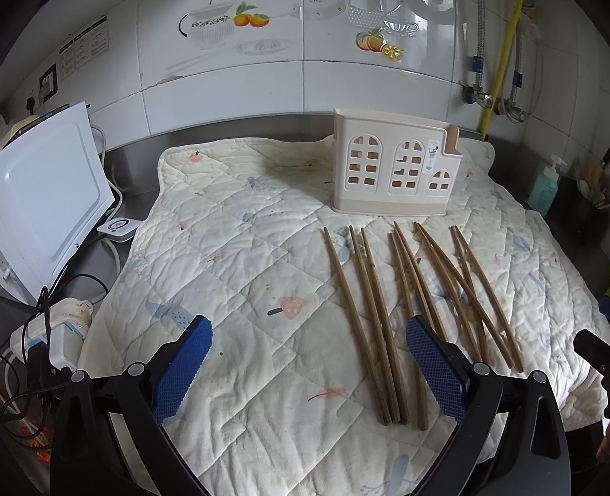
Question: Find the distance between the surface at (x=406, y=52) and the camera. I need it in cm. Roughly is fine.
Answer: Roughly 33 cm.

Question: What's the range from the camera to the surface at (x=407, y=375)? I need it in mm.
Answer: It's 173 mm away.

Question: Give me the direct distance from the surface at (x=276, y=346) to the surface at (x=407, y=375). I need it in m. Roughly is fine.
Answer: Just about 0.12 m.

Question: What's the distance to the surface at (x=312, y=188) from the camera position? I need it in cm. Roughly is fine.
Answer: Close to 40 cm.

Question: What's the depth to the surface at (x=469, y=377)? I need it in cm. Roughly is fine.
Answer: 6 cm from the camera.

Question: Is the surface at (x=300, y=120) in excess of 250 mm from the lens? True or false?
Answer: True.

